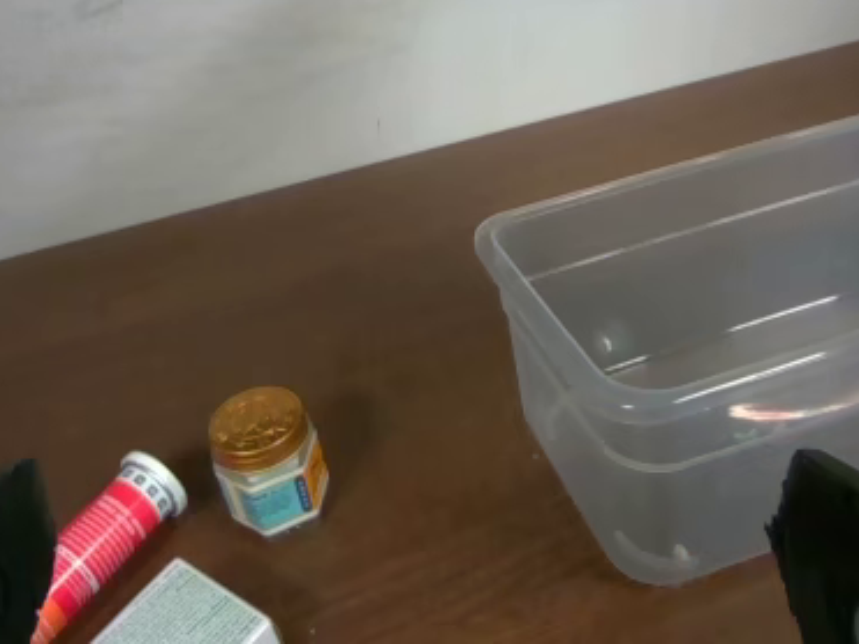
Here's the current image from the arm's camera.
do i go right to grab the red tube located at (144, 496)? No.
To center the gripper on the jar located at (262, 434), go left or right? Left.
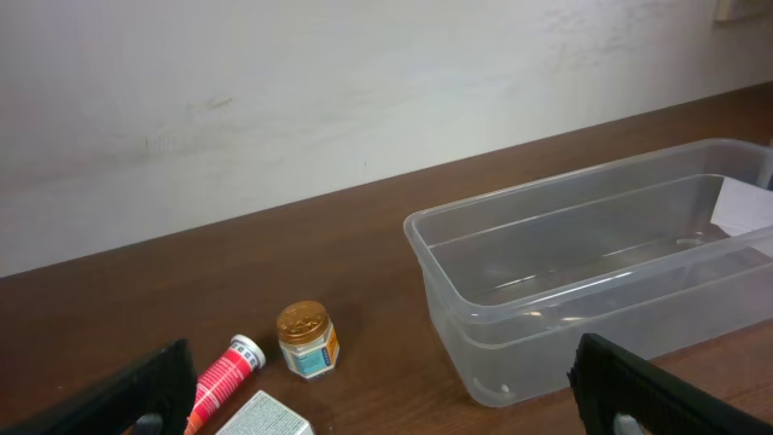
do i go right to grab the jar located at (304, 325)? No.
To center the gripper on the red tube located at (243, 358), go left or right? Left.
